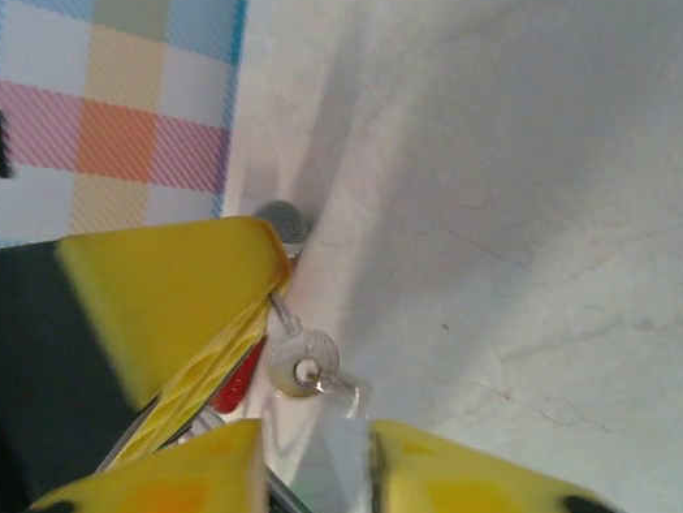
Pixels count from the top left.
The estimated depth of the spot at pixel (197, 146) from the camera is 65.9 centimeters.
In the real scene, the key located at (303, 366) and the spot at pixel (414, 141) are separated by 26.0 centimeters, point to point.
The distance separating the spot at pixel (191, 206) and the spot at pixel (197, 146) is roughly 7.9 centimeters.
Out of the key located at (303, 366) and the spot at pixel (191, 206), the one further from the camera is the spot at pixel (191, 206).
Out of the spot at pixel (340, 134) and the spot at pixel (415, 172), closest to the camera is the spot at pixel (415, 172).
